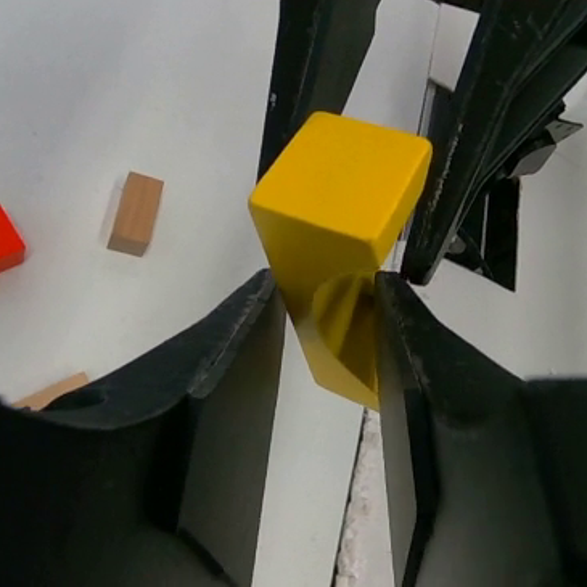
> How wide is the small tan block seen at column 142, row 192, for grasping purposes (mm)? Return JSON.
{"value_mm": 25}
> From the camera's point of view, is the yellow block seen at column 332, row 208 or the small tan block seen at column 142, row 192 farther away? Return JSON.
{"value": "small tan block"}
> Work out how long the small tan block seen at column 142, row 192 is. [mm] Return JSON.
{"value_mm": 53}
